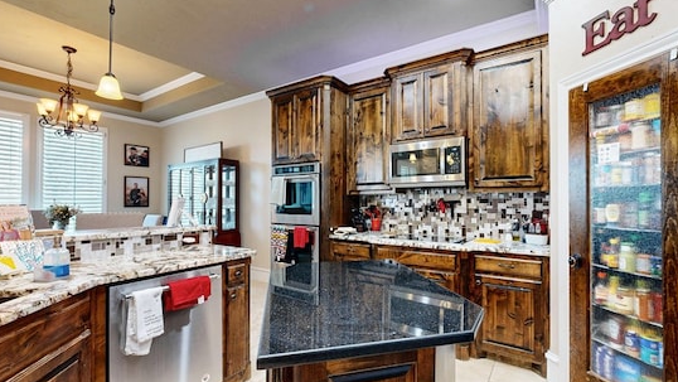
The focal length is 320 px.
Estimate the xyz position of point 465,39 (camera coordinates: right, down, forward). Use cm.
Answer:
(132, -156, 325)

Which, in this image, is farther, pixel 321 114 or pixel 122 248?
pixel 321 114

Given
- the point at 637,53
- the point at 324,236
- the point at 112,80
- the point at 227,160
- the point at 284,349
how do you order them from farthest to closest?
the point at 227,160, the point at 324,236, the point at 112,80, the point at 637,53, the point at 284,349

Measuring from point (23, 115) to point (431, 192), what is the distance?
20.8 ft

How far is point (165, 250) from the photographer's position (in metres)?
2.35

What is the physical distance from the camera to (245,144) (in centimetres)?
536

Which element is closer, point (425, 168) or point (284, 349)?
point (284, 349)

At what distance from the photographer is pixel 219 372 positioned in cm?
215

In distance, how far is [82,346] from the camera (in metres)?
1.50

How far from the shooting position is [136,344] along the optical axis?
5.47 feet

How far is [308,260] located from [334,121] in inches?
62.9

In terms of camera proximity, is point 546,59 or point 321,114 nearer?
point 546,59

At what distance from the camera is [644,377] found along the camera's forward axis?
1622 millimetres

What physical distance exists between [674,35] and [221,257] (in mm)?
2751

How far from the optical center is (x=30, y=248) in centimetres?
169

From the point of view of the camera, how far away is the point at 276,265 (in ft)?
12.7

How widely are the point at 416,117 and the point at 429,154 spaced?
0.40 m

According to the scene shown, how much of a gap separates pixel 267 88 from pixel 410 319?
14.9ft

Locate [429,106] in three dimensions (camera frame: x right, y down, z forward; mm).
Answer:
(884, -817, 3051)

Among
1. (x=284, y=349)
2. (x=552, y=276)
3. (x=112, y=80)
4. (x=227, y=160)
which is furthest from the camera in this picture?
(x=227, y=160)

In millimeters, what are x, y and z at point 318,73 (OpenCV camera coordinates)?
(-266, -1584, 4374)

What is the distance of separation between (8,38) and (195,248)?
4.05 meters

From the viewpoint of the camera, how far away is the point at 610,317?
71.9 inches
